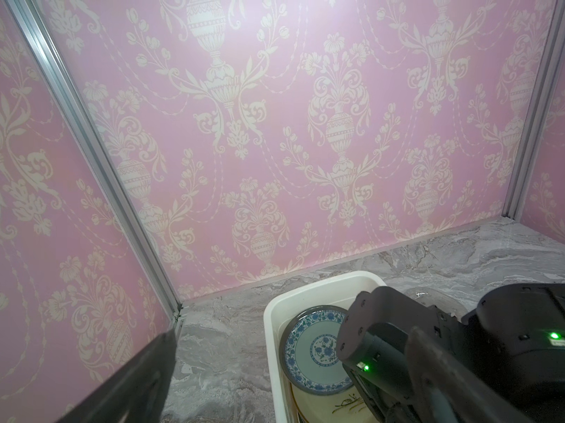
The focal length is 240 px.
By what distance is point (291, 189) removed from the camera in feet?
2.287

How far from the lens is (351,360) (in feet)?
0.582

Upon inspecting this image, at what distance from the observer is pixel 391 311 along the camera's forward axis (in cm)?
17.4

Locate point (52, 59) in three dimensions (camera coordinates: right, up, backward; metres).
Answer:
(-0.460, 0.285, -0.487)

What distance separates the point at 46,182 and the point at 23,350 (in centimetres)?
26.1

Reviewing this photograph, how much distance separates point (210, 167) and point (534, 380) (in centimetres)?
64.3

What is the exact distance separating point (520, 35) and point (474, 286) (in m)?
0.638

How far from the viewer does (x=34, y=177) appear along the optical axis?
16.80 inches

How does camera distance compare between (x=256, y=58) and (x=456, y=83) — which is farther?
(x=456, y=83)

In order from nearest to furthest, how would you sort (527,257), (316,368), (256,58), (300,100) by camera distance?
(316,368) → (256,58) → (300,100) → (527,257)

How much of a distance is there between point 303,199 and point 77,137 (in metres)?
0.559

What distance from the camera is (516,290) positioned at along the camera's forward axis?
6.37 inches

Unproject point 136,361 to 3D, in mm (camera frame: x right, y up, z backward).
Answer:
(-47, -45, -79)

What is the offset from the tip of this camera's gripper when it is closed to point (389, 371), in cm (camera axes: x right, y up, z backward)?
(7.6, -6.0, -7.8)

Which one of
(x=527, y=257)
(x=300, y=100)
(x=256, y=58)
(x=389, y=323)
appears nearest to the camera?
(x=389, y=323)

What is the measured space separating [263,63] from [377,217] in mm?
543

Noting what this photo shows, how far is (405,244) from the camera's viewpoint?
2.580 ft

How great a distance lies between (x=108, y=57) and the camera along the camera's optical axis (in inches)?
20.51

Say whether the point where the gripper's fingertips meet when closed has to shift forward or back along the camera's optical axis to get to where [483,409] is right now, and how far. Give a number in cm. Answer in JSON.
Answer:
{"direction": "back", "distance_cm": 3.7}

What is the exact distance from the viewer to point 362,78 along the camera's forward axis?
23.68 inches

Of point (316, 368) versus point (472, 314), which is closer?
point (472, 314)

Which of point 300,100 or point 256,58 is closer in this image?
point 256,58

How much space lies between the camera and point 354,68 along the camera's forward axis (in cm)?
58.9

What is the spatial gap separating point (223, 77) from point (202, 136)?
142 millimetres

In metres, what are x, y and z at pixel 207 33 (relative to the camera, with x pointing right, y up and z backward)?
(-0.164, 0.368, -0.525)

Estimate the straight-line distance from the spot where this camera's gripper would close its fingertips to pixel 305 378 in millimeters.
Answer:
322

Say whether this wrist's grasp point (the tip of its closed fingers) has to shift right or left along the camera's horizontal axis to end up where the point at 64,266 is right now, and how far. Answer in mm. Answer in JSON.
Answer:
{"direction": "left", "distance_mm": 400}
